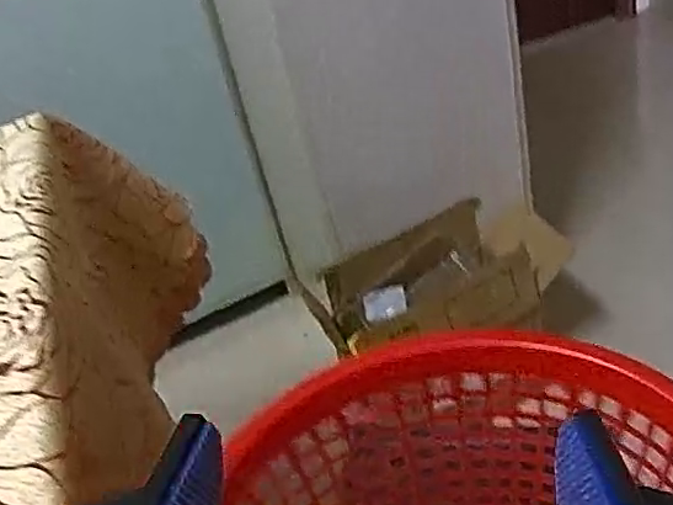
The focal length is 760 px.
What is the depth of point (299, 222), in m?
1.11
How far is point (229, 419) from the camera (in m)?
1.16
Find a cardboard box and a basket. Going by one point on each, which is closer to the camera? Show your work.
Cardboard box: pixel (468, 274), depth ≈ 97.3 cm
Basket: pixel (420, 446), depth ≈ 31.4 cm
Depths: 31.4 < 97.3
Closer: basket
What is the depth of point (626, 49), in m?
1.96
